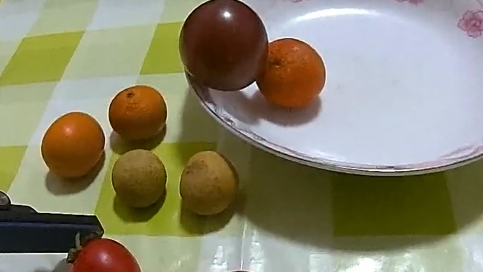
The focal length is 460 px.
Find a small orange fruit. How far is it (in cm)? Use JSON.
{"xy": [293, 77], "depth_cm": 21.1}
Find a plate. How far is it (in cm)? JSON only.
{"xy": [429, 71], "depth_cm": 23.5}
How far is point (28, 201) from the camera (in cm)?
21.7
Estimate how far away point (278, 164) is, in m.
0.217
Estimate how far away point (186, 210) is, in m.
0.207
